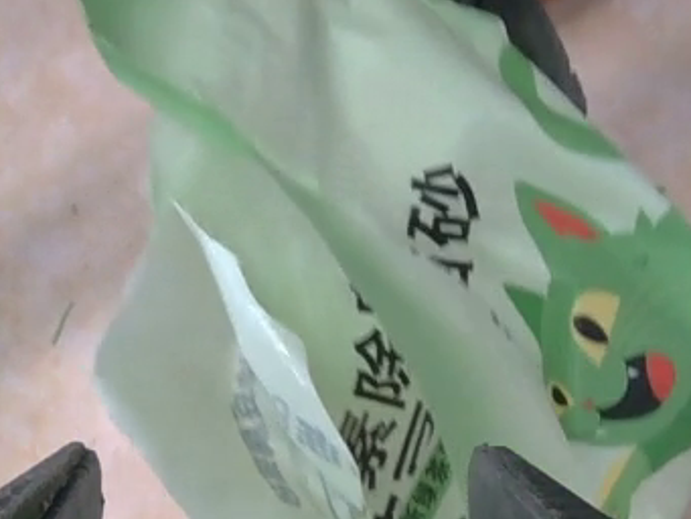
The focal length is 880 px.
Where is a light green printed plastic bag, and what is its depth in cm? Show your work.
Position in the image: (422, 286)
Edge pixels: (149, 457), (546, 83)
Size in the image = sqrt((546 - 149)^2 + (457 - 83)^2) = 545 px
True size: about 18.4 cm
Depth = focal length * true size / size in the image = 880 * 18.4 / 545 = 29.7 cm
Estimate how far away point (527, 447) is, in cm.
27.8
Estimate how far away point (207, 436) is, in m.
0.262
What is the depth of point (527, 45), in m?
0.348
